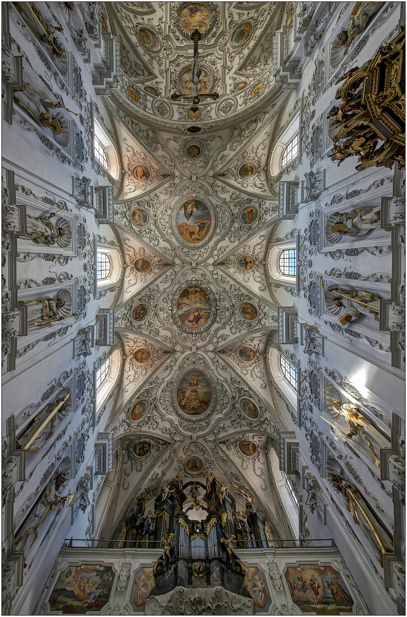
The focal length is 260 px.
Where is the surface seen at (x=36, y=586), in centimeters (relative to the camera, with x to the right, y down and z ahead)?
(-492, 818, 761)

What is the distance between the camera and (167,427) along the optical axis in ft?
53.3

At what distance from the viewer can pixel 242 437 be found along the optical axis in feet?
52.4

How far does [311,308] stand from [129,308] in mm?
10090

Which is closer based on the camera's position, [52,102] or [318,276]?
[52,102]

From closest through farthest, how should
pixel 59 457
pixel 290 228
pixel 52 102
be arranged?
pixel 52 102 < pixel 59 457 < pixel 290 228

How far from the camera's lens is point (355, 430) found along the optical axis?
7.31 metres

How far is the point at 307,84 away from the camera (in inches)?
382

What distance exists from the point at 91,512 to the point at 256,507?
8639 millimetres

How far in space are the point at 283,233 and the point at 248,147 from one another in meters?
5.19

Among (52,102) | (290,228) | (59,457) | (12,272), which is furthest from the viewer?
(290,228)

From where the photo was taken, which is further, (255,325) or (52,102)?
(255,325)

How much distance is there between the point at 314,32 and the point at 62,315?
12.8 meters

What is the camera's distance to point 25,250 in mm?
6520

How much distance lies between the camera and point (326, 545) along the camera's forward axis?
9.47 metres

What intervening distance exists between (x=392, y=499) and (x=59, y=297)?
413 inches

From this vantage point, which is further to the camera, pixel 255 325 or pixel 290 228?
pixel 255 325

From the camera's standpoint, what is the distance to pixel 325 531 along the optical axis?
9.50 meters

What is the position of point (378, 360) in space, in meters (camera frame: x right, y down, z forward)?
(4.44, 1.33, 6.57)

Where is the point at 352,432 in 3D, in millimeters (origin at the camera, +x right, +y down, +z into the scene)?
(4274, 3552, 7418)

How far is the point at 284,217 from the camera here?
38.4ft

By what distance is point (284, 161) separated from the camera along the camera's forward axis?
13.6m

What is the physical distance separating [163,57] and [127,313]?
1296cm
